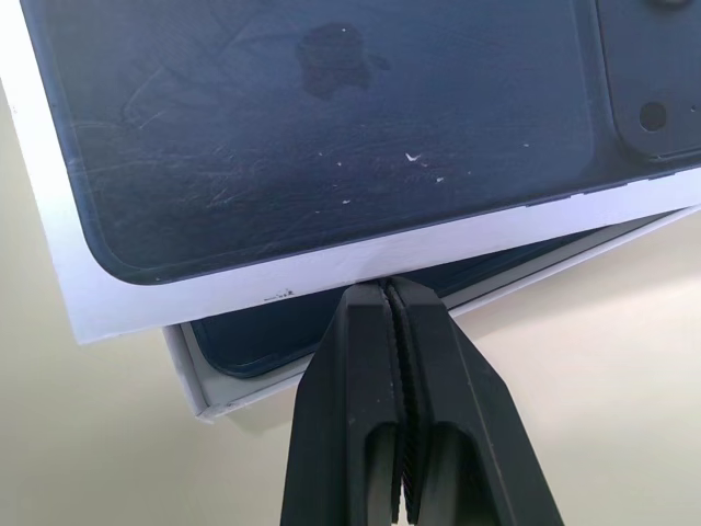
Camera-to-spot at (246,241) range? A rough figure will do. About 3 inches
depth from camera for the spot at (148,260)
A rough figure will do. About 3 inches
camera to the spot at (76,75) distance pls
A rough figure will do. About 3 inches
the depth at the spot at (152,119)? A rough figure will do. About 3 inches
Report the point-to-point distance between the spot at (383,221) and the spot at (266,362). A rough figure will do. About 2 inches
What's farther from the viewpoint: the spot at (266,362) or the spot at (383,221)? The spot at (266,362)
